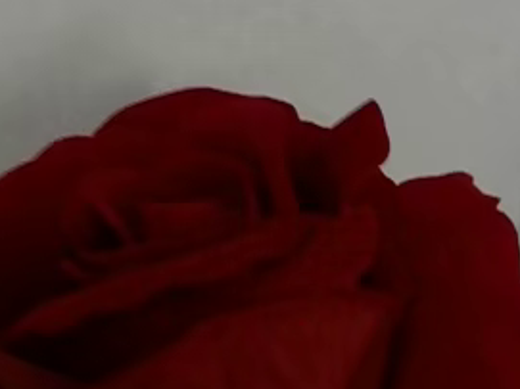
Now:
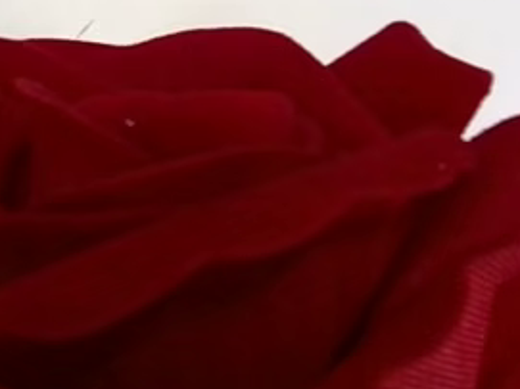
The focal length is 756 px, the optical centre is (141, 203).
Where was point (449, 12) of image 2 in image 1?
out of view
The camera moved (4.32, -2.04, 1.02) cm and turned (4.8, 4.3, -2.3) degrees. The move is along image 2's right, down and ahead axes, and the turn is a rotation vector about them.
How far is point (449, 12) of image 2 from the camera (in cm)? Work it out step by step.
In image 1: out of view, so can't triangulate
Estimated depth ≈ 18.4 cm
